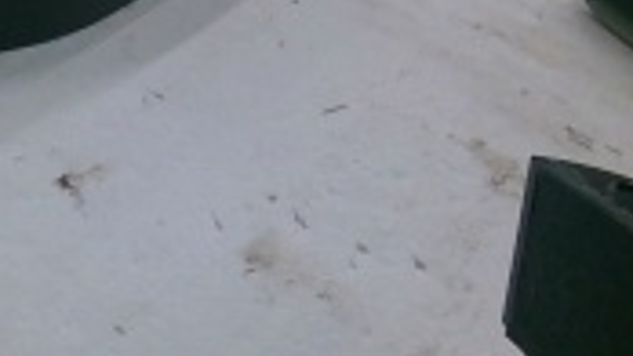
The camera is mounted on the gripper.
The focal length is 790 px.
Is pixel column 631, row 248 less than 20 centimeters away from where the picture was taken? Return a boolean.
True
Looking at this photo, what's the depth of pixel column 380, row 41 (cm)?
26.1
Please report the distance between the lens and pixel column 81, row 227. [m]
0.184
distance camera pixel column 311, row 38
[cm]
25.4
